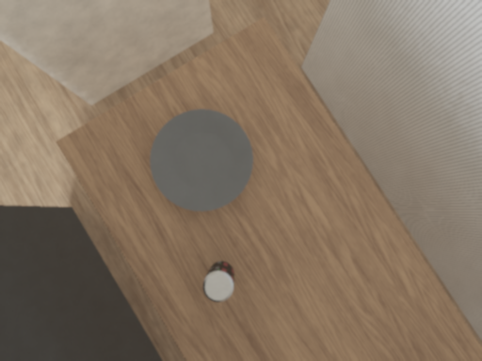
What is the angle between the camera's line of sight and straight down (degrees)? 5 degrees
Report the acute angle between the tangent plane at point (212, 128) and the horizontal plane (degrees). 20 degrees
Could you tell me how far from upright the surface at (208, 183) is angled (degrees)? 89 degrees
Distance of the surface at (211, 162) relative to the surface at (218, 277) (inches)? 10 in
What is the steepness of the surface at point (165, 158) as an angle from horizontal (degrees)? 21 degrees
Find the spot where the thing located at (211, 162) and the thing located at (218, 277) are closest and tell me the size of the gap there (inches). 4 in
